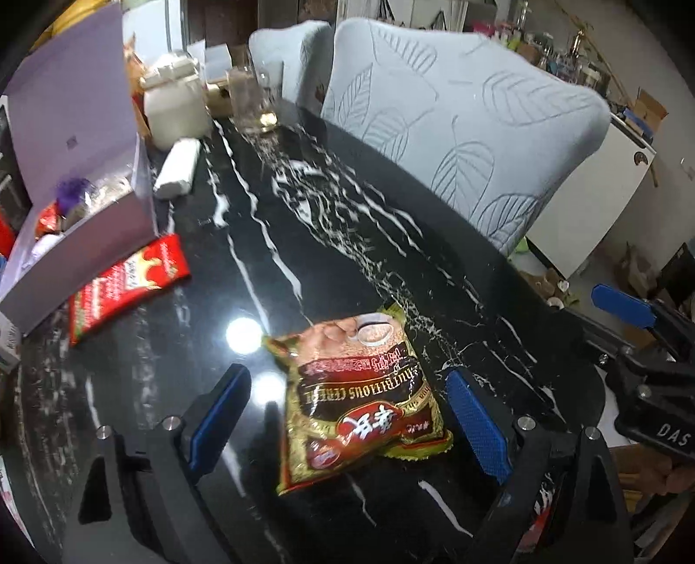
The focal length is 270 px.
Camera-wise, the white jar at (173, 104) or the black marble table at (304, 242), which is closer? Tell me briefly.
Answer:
The black marble table, it seems.
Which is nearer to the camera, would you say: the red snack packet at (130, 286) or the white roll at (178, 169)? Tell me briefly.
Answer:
The red snack packet.
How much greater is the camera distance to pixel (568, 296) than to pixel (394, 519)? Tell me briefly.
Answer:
Something like 95.4 cm.
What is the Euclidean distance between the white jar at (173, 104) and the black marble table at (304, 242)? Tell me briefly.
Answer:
Approximately 30.2 cm.
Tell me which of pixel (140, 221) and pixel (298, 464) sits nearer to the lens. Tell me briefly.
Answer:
Looks like pixel (298, 464).
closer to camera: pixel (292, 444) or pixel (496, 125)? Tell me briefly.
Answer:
Should be pixel (292, 444).
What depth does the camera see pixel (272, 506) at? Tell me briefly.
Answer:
10.2 cm from the camera.
